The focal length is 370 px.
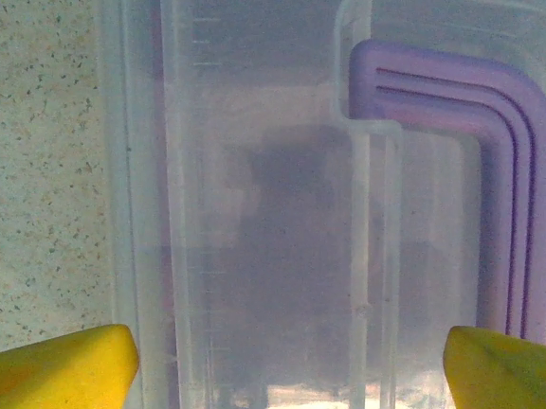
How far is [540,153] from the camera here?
223 mm

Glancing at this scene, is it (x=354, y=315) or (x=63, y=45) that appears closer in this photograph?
(x=63, y=45)

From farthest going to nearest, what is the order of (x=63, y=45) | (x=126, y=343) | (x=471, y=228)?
(x=471, y=228) > (x=63, y=45) > (x=126, y=343)

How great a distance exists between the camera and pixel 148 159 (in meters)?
0.216

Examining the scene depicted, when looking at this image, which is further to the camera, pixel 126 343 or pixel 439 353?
pixel 439 353

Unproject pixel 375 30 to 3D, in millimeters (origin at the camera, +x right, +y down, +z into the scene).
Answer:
(61, -103, 217)

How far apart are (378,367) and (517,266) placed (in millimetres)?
110

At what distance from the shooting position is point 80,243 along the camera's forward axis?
21.4cm

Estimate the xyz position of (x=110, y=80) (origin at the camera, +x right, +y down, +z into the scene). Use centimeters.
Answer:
(-9.0, -6.9, 20.6)

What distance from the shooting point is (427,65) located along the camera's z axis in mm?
215

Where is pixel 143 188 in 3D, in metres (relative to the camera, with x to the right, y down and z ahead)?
(-0.075, -0.009, 0.217)

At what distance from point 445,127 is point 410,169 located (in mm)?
33

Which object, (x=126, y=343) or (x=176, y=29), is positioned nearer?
(x=126, y=343)

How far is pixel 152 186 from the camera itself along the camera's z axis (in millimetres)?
218

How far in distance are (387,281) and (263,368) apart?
3.86 inches

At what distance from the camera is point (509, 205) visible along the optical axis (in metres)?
0.227

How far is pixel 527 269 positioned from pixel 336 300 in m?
0.124

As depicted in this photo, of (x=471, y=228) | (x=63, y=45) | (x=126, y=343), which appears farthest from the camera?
(x=471, y=228)

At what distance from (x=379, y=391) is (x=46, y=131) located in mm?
258

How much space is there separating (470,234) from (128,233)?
0.211 meters

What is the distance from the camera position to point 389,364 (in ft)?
0.780

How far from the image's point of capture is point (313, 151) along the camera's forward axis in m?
0.226

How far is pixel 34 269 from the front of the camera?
21.4 centimetres
